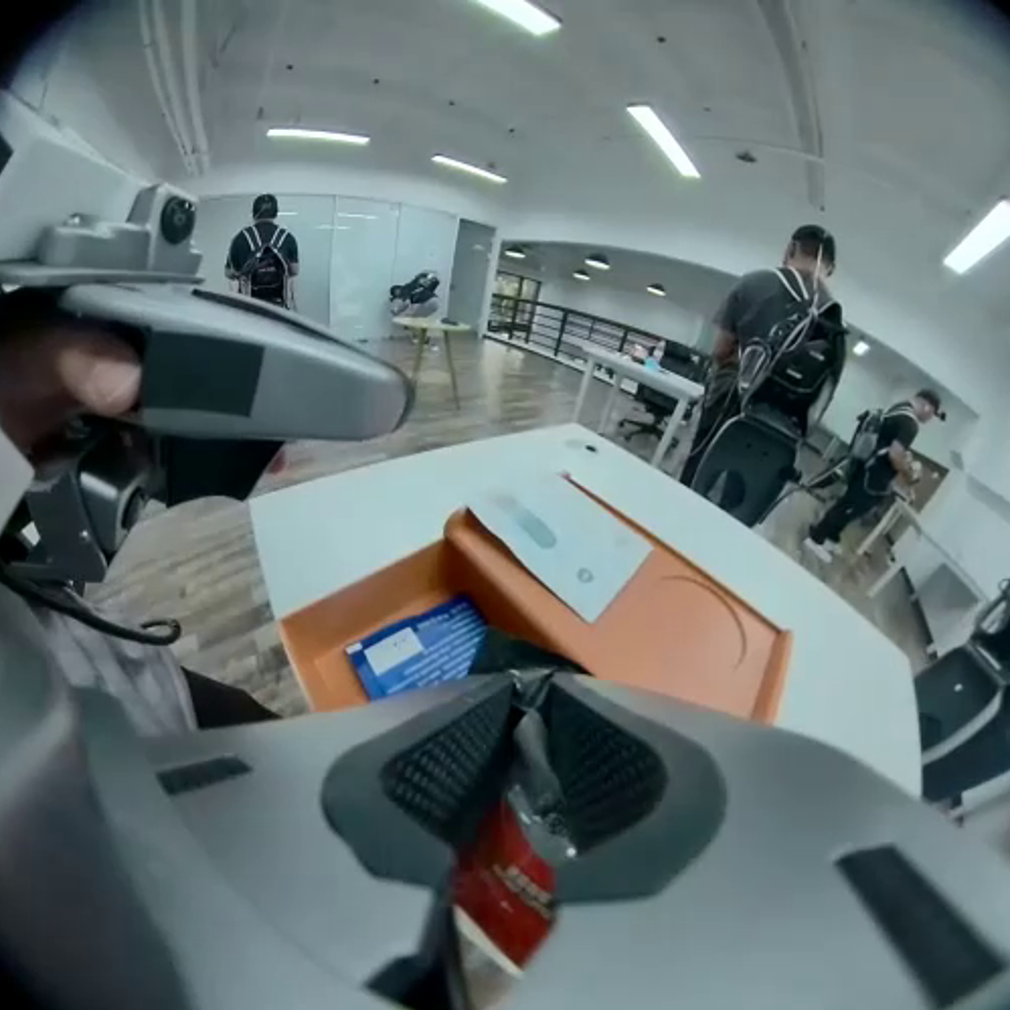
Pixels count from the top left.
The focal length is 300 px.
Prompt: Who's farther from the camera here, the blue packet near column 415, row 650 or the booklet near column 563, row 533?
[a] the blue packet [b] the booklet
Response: b

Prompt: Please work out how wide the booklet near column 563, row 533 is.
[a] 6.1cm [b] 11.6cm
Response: b

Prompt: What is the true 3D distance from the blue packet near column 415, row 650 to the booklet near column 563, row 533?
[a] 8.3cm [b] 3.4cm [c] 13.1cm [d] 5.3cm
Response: c

